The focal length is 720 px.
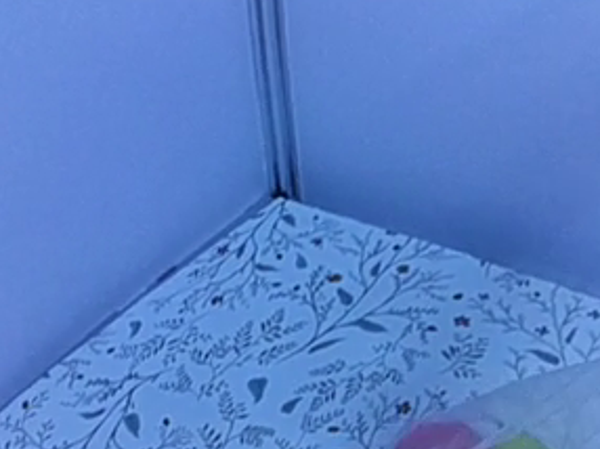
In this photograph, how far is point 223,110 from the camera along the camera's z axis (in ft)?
2.749

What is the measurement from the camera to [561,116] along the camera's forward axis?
27.16 inches

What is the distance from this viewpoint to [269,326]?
2.311ft

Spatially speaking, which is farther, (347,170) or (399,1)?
(347,170)

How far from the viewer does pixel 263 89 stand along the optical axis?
88.4 cm

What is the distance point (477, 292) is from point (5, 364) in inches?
18.97

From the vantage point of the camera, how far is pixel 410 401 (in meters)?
0.600

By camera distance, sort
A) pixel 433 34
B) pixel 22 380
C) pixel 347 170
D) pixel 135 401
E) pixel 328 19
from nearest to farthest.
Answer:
pixel 135 401, pixel 22 380, pixel 433 34, pixel 328 19, pixel 347 170

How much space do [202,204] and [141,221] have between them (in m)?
0.097

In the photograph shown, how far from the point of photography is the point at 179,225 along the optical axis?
823 millimetres

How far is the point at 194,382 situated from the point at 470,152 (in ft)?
1.274

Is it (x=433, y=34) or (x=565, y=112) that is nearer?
(x=565, y=112)

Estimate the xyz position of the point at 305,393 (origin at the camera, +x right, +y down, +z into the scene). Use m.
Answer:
(0.003, 0.149, 0.622)

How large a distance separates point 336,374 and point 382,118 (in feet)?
1.075

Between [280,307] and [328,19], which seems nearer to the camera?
[280,307]

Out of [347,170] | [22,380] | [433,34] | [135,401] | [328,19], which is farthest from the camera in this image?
[347,170]

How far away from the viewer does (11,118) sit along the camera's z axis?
0.607 metres

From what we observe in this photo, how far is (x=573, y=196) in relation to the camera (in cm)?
72.3

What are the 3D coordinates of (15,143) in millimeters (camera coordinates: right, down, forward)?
(-259, -76, 617)

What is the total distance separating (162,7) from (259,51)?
0.168 meters

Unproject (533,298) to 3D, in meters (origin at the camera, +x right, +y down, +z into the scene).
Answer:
(0.236, 0.074, 0.695)

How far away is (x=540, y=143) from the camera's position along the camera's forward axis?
0.719 meters

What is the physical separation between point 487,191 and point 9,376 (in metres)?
0.549
